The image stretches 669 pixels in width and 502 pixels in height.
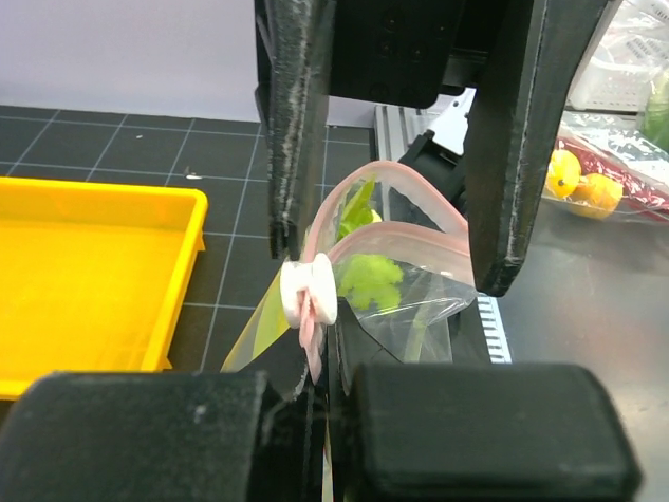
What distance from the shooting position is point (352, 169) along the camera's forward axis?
0.617 metres

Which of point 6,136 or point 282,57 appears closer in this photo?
point 282,57

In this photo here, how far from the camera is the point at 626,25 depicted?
72.6 centimetres

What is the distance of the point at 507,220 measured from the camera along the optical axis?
0.260 ft

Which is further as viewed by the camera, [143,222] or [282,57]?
[143,222]

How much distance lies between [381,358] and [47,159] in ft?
2.202

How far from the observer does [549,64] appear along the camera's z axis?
0.080m

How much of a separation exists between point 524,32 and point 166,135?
25.37 inches

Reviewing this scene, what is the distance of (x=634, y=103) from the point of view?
0.706 metres

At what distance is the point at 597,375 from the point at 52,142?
0.777m

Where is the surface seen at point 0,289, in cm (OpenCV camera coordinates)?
(-36.4, 4.1, 44.8)

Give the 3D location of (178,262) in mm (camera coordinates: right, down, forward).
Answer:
(-157, 12, 418)

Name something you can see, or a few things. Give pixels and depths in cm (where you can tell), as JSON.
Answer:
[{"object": "pink zipper", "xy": [312, 351], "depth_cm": 9.4}, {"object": "bag", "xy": [420, 298]}]

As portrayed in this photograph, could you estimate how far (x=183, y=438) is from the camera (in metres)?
0.031

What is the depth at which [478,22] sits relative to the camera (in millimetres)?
119

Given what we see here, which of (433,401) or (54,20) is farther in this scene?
(54,20)

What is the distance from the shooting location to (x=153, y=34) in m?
0.627
